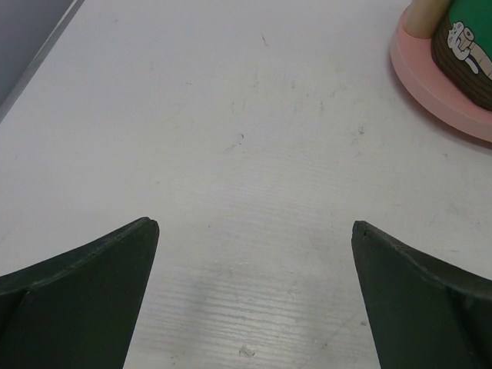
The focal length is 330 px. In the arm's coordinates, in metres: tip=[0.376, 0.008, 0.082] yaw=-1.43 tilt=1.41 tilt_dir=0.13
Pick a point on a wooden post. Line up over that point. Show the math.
Wooden post: at (416, 21)
Where the gripper would land: (252, 273)
Gap right in the image ≈ 0.130 m
Gap up in the image ≈ 0.195 m
Image right, in the arm's axes = (cos(yaw), sin(yaw)) = (cos(-1.43), sin(-1.43)) = (0.140, -0.990)
Image up, in the arm's axes = (-sin(yaw), cos(yaw)) = (0.990, 0.140)
Move = gap right · image right + gap up · image up = 0.130 · (0.140, -0.990) + 0.195 · (0.990, 0.140) = (0.211, -0.101) m
Target = tip + move = (0.376, 0.008) + (0.211, -0.101) = (0.587, -0.093) m
Distance to move = √(0.211² + (-0.101)²) = 0.234 m
Lined up already (within 0.02 m)? 0.234 ≥ 0.02, so no
